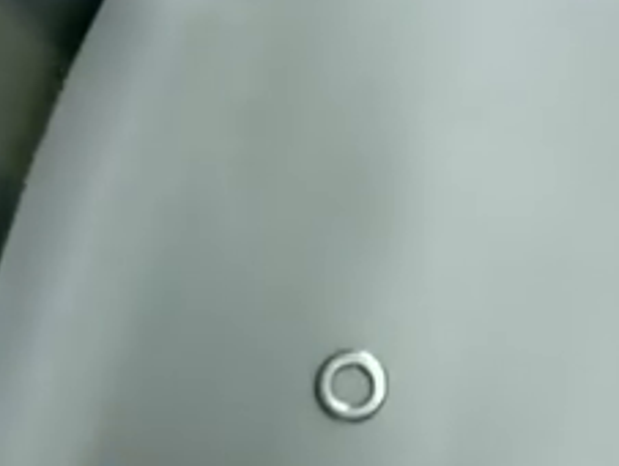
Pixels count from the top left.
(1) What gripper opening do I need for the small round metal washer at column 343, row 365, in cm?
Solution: approximately 1.9 cm
